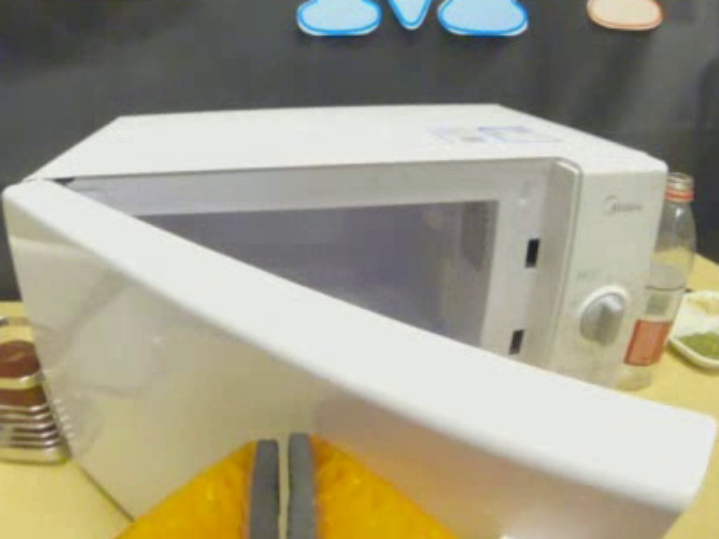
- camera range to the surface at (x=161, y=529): 102 mm
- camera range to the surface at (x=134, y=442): 264 mm
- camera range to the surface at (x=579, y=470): 110 mm
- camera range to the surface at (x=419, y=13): 773 mm
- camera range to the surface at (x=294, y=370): 155 mm
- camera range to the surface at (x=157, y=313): 196 mm
